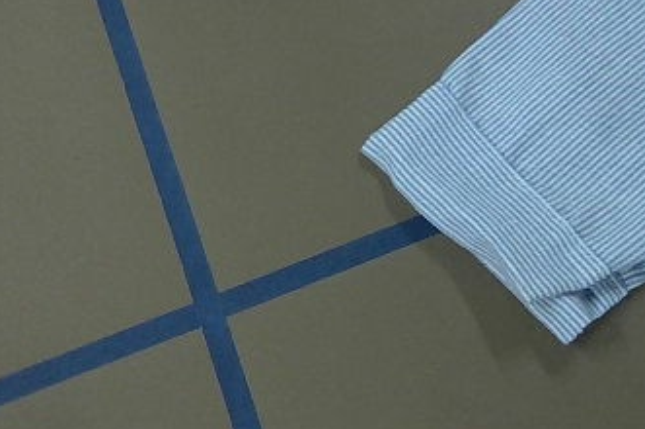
open gripper how much for the cuff in cm?
Answer: 3.7 cm
How long is it, the cuff in cm?
Answer: 11.1 cm
Could you estimate how far the cuff is from the camera in cm?
Answer: 36.4 cm
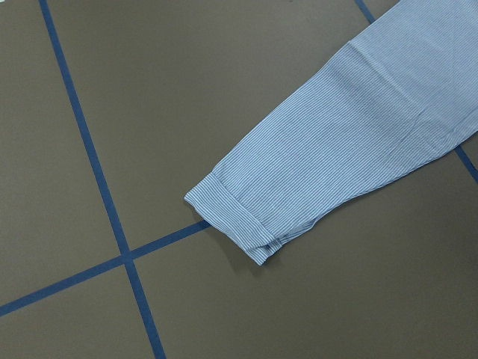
Could you estimate how far the cuff is from the camera in cm?
Answer: 38.4 cm
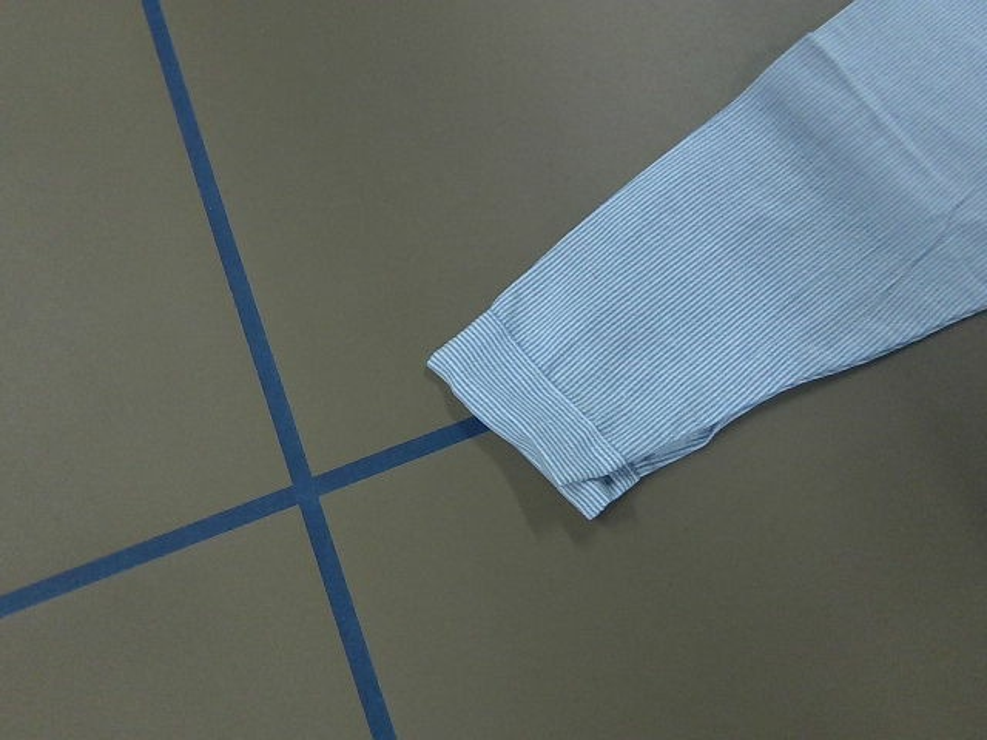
Could you estimate how far the cuff is from the camera in cm?
Answer: 36.0 cm
